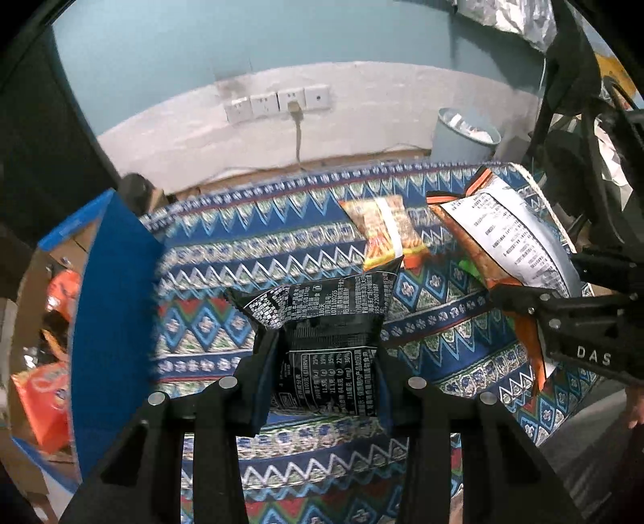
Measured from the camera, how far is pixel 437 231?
0.286 m

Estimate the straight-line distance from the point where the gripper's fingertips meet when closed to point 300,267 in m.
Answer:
0.143

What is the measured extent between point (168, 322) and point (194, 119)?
0.719m

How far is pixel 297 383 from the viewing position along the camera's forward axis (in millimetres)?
95

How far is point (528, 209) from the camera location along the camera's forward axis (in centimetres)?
11.2

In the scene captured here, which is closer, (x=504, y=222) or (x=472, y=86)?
(x=504, y=222)

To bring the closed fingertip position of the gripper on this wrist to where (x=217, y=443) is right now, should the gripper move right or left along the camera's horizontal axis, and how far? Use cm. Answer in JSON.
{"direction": "left", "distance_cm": 2.6}

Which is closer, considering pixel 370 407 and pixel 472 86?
pixel 370 407

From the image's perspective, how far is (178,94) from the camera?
20.27 inches

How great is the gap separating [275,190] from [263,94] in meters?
0.552

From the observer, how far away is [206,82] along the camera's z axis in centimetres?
51.5

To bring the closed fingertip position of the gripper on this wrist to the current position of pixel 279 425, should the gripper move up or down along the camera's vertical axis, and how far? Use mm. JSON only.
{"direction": "down", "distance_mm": 99}

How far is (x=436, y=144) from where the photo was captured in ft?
2.310

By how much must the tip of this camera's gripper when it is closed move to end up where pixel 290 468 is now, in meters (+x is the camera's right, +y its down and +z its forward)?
(-0.025, 0.131, 0.029)

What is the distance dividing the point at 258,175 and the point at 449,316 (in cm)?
83.9

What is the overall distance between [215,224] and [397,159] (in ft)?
2.819

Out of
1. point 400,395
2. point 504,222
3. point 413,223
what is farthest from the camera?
point 413,223

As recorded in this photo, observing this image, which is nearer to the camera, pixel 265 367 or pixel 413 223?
pixel 265 367

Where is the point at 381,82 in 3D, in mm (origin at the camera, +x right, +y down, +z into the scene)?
(199, -620, 614)

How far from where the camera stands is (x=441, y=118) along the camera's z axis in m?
0.602

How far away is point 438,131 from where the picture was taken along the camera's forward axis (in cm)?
66.0

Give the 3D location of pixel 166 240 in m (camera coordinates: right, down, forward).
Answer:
(-0.201, -0.041, 0.275)

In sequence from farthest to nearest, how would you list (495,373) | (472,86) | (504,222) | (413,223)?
(472,86), (413,223), (495,373), (504,222)

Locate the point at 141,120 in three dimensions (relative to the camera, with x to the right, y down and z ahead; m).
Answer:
(-0.589, -0.499, 0.535)

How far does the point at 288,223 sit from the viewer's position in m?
0.289

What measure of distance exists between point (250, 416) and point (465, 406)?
0.069 m

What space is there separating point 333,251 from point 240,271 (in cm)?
10.5
